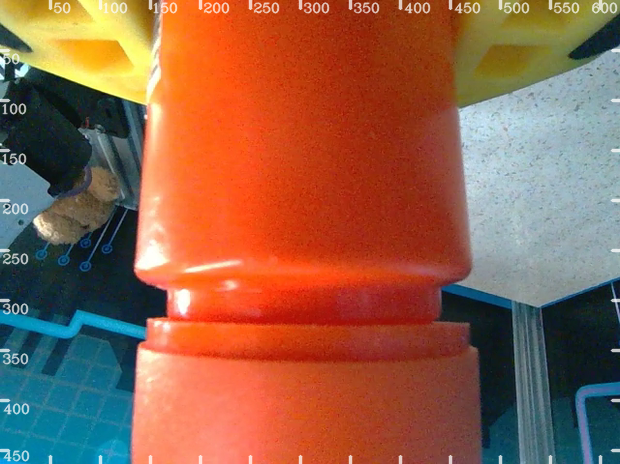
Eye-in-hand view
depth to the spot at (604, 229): 47.4 cm
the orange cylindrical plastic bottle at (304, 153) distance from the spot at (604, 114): 40.7 cm
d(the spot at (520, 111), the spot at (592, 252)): 29.8 cm
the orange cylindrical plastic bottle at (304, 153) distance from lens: 4.4 cm
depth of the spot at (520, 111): 35.1 cm
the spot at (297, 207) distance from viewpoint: 4.3 cm
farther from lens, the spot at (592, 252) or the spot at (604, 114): the spot at (592, 252)
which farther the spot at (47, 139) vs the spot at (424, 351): the spot at (47, 139)
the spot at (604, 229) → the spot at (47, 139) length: 63.0 cm
